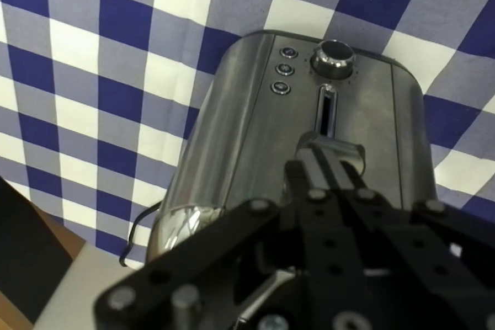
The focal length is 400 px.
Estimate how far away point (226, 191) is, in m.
0.19
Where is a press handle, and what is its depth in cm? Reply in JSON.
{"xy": [335, 143], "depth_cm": 17.7}
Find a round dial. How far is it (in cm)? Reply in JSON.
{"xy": [333, 59], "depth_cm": 24.3}
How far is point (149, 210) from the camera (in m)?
0.47
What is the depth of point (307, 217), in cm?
11.7
